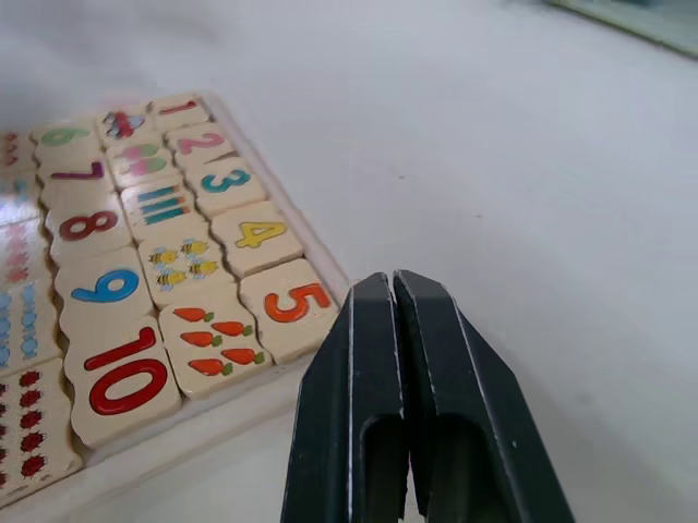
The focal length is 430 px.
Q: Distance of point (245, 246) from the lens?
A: 0.164 m.
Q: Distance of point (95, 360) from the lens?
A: 0.130 m.
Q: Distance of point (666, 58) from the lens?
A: 0.311 m.
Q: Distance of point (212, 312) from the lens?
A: 0.144 m.
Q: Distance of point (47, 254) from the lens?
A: 0.158 m.
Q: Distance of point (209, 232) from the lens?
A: 0.169 m.
